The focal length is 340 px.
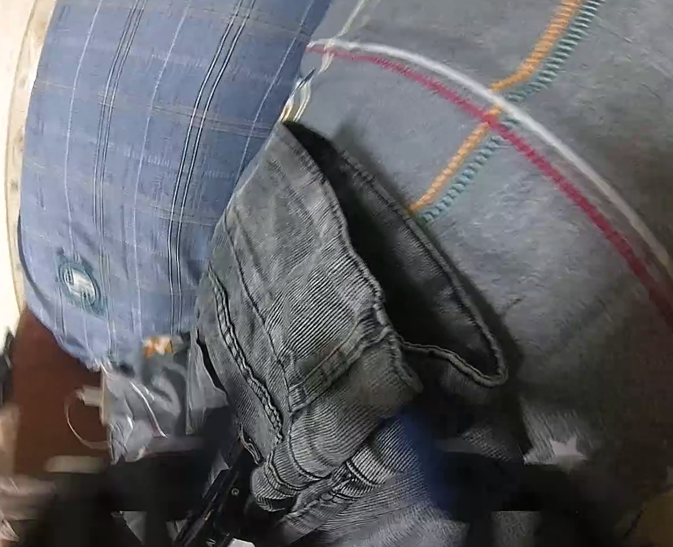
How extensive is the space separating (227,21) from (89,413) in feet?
2.574

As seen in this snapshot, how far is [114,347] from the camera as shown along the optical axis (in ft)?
1.810

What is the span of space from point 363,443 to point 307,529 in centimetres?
6.9

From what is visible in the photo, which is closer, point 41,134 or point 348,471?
point 348,471

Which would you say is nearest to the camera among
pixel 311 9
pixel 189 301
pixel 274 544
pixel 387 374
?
pixel 387 374

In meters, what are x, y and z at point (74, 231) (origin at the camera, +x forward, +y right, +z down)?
(0.414, -0.415, -0.074)

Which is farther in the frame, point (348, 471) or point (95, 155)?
point (95, 155)

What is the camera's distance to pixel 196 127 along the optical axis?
341 millimetres

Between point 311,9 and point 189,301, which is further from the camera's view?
point 189,301

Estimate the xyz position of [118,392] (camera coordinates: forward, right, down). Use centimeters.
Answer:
(53.6, -43.0, 23.5)

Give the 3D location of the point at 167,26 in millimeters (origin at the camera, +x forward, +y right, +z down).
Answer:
(264, -181, -280)

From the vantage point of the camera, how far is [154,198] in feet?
1.282

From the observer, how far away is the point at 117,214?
40.3 centimetres

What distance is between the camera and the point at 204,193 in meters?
0.393

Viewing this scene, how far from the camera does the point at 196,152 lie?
1.180 ft

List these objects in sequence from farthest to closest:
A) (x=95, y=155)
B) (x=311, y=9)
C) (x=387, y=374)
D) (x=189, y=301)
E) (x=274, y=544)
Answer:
(x=189, y=301)
(x=95, y=155)
(x=311, y=9)
(x=274, y=544)
(x=387, y=374)

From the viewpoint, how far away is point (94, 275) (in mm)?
464

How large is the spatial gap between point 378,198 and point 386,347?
62 millimetres

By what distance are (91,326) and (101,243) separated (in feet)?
0.683

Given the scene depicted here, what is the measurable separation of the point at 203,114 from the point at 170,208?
13.6 cm

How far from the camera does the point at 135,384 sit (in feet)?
1.606

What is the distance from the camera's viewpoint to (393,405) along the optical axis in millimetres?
103

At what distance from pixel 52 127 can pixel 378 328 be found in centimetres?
51.8
